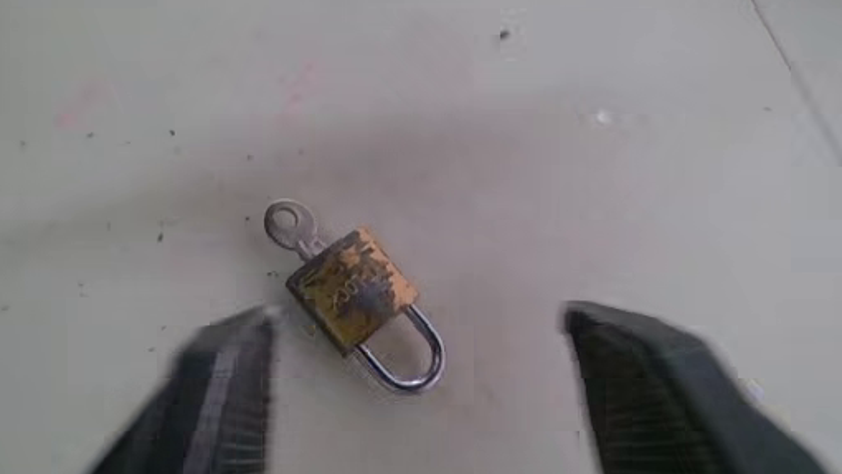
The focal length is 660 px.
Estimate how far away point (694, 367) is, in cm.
7.2
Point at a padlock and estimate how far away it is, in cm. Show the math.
Position in the image: (347, 283)
Endpoints: (281, 200), (430, 385)
Apparent size = √((430 - 281)² + (385 - 200)²) = 238 px
Real size ≈ 5.8 cm
Depth = focal length · real size / apparent size = 660 · 5.8 / 238 = 16.1 cm
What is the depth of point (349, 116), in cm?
17.7
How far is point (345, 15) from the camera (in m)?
0.188
